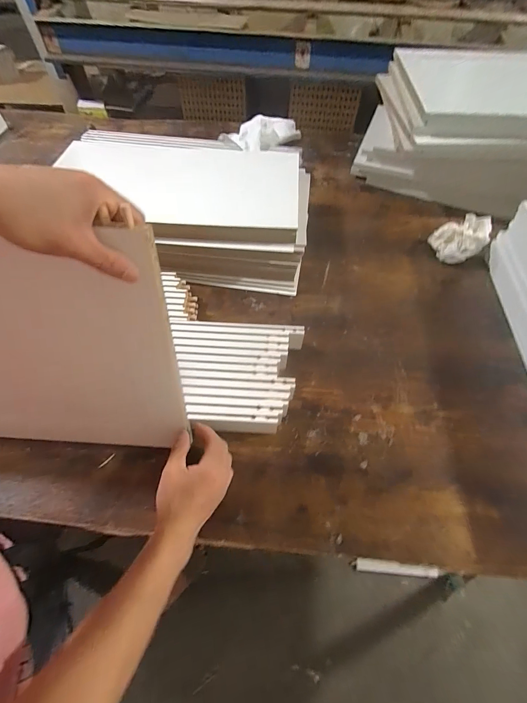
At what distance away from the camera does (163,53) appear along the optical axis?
1683 millimetres

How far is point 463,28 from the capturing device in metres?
1.46

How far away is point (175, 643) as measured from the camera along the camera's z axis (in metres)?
1.06

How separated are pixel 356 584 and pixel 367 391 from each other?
1.00 meters

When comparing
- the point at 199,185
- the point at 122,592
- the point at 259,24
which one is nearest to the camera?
the point at 122,592

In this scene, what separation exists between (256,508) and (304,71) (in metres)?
2.21

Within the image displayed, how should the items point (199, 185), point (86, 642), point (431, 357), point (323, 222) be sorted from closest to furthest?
point (86, 642)
point (431, 357)
point (323, 222)
point (199, 185)

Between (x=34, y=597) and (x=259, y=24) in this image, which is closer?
(x=34, y=597)

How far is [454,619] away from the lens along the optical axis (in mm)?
1010

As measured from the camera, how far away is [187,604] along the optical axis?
1137mm

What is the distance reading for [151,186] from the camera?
0.94 meters

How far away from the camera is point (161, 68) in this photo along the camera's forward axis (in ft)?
5.74

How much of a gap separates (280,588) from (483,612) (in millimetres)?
676

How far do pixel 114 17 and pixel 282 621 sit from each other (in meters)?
2.91

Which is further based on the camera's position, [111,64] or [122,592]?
[111,64]

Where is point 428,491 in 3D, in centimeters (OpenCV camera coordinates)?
(24.2, 20.6, 44.7)

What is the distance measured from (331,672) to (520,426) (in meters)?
1.04

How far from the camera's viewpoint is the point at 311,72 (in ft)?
5.57

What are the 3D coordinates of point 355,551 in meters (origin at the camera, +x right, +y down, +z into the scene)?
(0.122, 0.266, 0.404)

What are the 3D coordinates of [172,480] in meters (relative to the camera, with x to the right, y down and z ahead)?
(-0.117, 0.166, 0.394)

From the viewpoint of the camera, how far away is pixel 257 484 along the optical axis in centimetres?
45.9

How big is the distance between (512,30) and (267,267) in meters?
1.91

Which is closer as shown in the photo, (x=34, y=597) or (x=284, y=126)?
(x=34, y=597)
